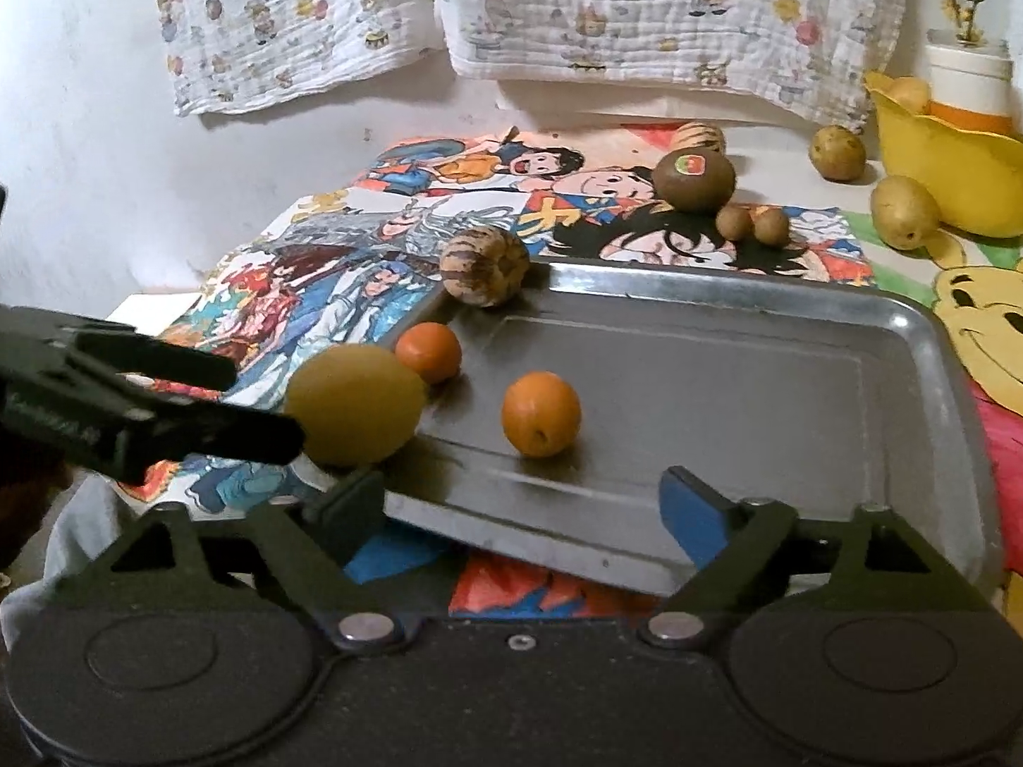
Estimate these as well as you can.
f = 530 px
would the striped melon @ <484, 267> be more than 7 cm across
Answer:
no
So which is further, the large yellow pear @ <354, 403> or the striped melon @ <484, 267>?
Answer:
striped melon
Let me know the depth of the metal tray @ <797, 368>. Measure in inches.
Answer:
9
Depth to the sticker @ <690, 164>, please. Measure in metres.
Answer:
0.36
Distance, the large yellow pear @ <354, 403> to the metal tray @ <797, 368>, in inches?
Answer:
8
